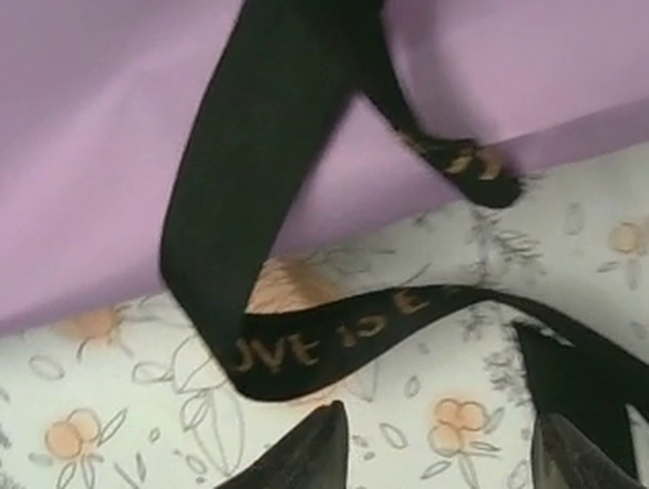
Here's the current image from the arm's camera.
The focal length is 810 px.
- depth to pixel <151, 161> (cm): 17.3
- depth to pixel <17, 341> (cm): 23.5
- depth to pixel <516, 424> (cm): 21.1
- depth to pixel <547, 106> (cm): 15.4
